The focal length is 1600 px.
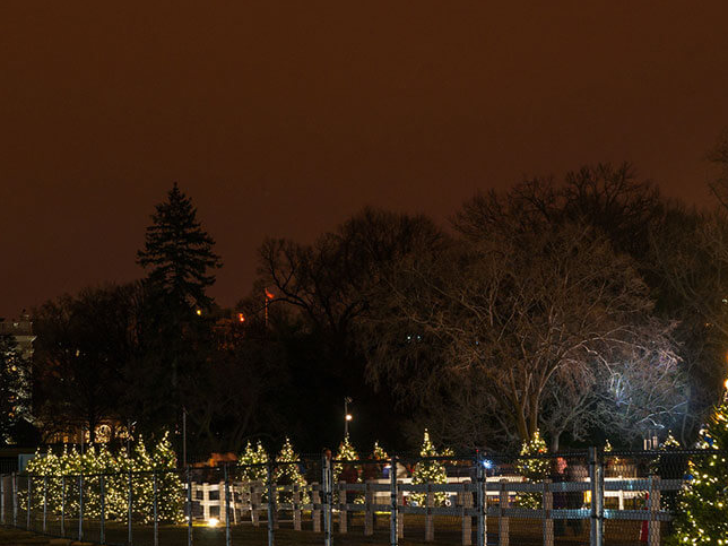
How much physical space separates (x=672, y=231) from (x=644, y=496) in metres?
37.4

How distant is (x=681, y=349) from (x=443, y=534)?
95.0ft

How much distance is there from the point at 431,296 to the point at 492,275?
3.28 metres

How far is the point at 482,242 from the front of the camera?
5324 centimetres

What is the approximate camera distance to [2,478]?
123 feet

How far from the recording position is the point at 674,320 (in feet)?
180

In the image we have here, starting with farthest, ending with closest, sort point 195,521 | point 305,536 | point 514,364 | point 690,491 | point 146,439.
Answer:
point 146,439 > point 514,364 > point 195,521 > point 305,536 > point 690,491

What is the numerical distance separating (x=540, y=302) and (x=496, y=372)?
269 centimetres

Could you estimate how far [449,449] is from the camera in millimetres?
57938

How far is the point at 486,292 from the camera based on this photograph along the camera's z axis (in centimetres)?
5243

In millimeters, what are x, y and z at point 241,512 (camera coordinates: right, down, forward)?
(-2675, 5229, 34828)

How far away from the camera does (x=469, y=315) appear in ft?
174

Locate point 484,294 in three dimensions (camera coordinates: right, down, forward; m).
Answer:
(3.91, 0.70, 52.30)

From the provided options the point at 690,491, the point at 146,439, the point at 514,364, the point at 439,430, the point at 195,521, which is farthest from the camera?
the point at 146,439

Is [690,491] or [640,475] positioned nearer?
[690,491]

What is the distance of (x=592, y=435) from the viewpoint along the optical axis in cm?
6410

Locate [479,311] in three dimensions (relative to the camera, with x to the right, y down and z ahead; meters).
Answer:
(3.74, 1.24, 51.97)

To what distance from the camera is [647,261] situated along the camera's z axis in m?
63.6

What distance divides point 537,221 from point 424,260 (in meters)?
14.1

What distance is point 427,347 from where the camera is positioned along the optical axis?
58923mm

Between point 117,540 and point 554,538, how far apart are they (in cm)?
819

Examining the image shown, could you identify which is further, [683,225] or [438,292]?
[683,225]
